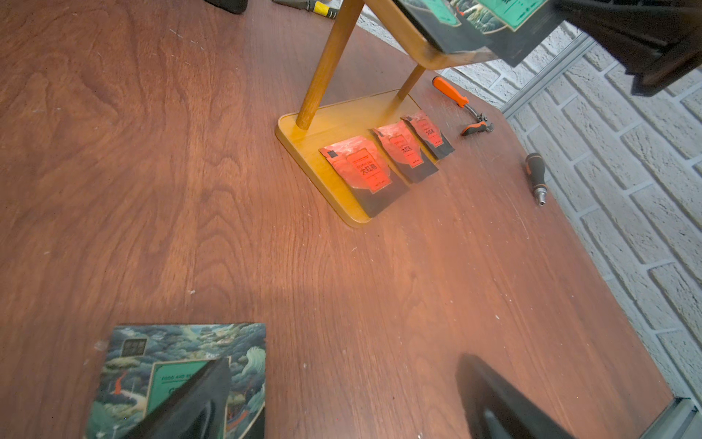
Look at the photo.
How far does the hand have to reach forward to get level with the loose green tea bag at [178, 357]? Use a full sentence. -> The gripper's remaining advance to be level with the loose green tea bag at [178, 357] is 0.030 m.
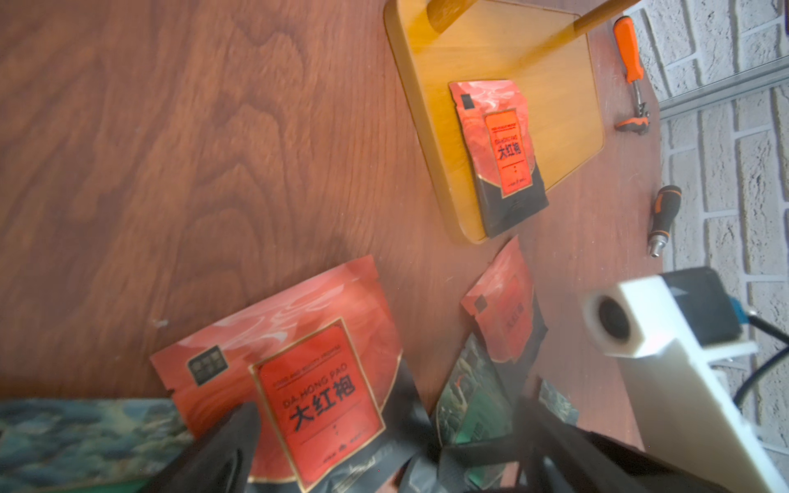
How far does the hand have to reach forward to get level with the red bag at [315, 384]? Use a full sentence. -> The gripper's remaining advance to be level with the red bag at [315, 384] is 0.014 m.
